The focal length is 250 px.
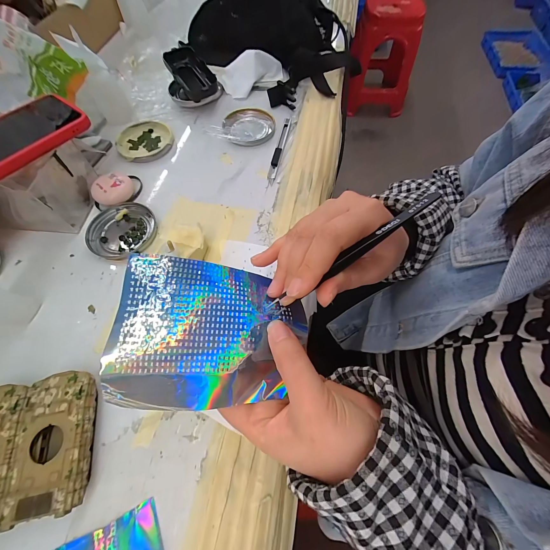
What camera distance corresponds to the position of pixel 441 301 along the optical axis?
0.220 m

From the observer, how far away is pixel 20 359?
0.786 ft

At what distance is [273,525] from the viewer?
0.186 m

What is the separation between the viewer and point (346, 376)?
7.87 inches

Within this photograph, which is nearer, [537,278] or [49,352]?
[537,278]

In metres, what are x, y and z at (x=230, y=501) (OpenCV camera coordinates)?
(-0.033, 0.169, 0.189)

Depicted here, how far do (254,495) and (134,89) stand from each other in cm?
60.9

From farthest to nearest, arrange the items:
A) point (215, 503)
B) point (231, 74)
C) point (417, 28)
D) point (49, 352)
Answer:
1. point (417, 28)
2. point (231, 74)
3. point (49, 352)
4. point (215, 503)

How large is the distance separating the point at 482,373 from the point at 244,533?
7.75 inches

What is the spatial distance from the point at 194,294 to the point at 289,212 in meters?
0.193

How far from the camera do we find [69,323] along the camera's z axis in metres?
0.259

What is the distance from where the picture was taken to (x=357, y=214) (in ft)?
0.531

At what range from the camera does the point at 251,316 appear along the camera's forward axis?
0.170m

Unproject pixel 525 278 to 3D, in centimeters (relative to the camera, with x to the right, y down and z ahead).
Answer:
(13.4, 0.2, 13.6)

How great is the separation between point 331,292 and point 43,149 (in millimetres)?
333

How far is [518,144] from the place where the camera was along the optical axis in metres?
0.211

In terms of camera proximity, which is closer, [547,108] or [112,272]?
[547,108]

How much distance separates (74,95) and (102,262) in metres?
0.272

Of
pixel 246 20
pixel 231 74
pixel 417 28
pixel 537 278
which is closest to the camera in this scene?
pixel 537 278

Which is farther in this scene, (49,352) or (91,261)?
(91,261)

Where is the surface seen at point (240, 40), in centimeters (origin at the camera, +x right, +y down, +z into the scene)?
(-7.5, -51.7, 55.8)

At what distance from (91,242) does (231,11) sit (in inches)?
20.23

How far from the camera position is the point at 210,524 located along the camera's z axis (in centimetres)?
18.5
